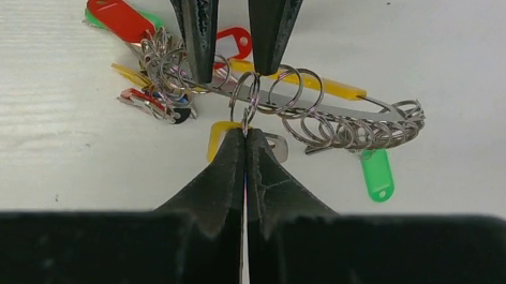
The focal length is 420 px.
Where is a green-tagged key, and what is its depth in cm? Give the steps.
Pixel: (374, 160)
Opposite edges: (364, 178), (390, 171)
Span in pixels = sqrt((390 - 364)^2 + (178 - 171)^2) = 27 px
Physical span ≈ 2.1 cm
Distance from the camera = focal length * physical span / span in pixels = 420 * 2.1 / 27 = 32.7 cm
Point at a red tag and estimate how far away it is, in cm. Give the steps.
Pixel: (109, 10)
Opposite edges: (110, 29), (129, 6)
Span in pixels = sqrt((129 - 110)^2 + (29 - 6)^2) = 30 px
Physical span ≈ 1.8 cm
Distance from the camera = focal length * physical span / span in pixels = 420 * 1.8 / 30 = 25.2 cm
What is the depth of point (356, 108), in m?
0.310
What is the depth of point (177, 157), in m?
0.281
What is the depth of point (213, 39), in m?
0.135
